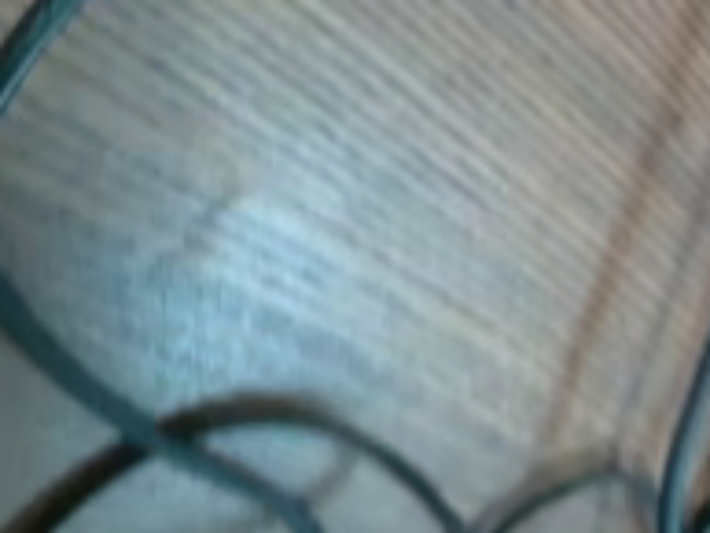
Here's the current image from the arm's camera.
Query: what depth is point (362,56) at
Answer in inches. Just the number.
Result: 7.1
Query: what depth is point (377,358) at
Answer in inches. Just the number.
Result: 8.3
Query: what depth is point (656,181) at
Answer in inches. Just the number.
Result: 9.4
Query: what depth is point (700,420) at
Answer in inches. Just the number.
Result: 11.4
